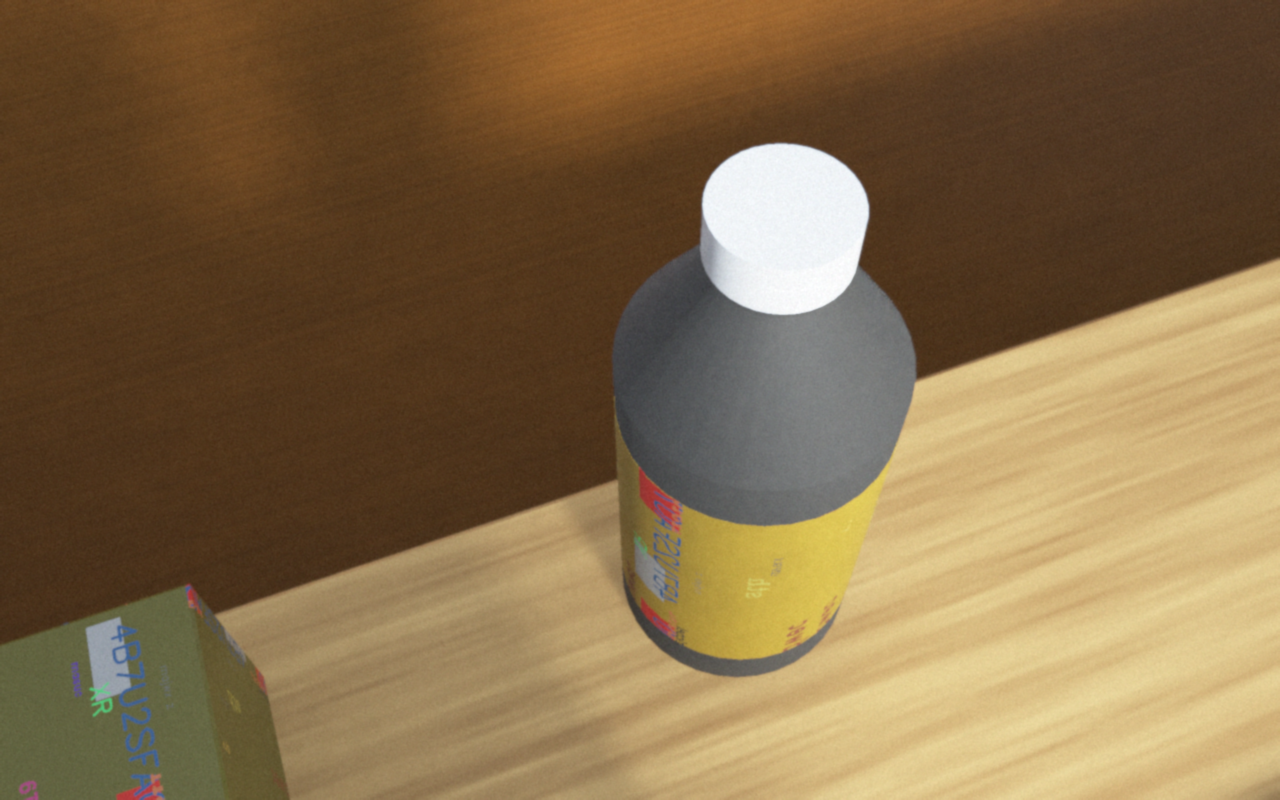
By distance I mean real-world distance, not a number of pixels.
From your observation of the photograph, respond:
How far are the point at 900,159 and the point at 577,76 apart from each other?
268 millimetres

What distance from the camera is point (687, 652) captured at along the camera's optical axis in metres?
0.34

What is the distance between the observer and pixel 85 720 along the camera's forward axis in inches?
10.66

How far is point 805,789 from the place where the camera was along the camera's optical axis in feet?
1.08

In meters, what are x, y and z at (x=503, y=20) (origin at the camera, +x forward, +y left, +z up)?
(0.608, 0.068, 0.189)

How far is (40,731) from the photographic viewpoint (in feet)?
0.89

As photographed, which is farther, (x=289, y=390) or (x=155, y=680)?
(x=289, y=390)

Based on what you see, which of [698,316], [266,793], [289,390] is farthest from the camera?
[289,390]

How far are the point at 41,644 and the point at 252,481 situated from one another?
0.59m

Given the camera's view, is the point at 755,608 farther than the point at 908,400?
Yes

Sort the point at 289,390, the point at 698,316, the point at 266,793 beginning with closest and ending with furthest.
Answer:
the point at 698,316, the point at 266,793, the point at 289,390

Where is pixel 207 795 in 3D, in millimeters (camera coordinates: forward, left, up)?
(262, 93, -85)

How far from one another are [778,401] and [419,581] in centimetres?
16.2

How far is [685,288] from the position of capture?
24.4 centimetres

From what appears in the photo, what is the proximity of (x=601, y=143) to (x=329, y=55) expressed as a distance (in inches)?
6.87

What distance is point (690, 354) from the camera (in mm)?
242

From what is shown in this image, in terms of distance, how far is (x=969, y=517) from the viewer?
0.37m

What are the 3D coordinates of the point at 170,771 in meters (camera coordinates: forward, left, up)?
(0.265, 0.102, -0.080)

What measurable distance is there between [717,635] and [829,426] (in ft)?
0.31

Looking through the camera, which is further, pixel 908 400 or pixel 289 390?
pixel 289 390

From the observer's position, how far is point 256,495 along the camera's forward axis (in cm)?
87.5

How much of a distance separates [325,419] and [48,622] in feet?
0.94

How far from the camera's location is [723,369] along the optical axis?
9.39 inches
